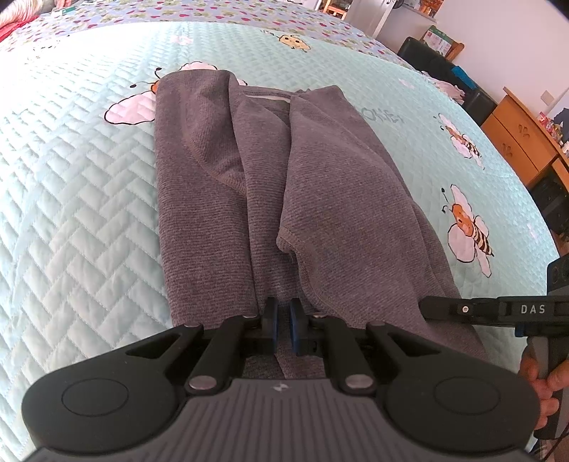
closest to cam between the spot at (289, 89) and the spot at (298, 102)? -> spot at (298, 102)
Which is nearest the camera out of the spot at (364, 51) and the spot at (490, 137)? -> spot at (364, 51)
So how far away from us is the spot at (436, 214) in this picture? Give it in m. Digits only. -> 0.266
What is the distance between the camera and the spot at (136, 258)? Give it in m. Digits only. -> 0.150
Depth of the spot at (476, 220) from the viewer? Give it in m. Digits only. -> 0.296
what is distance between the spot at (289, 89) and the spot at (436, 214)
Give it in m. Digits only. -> 0.249
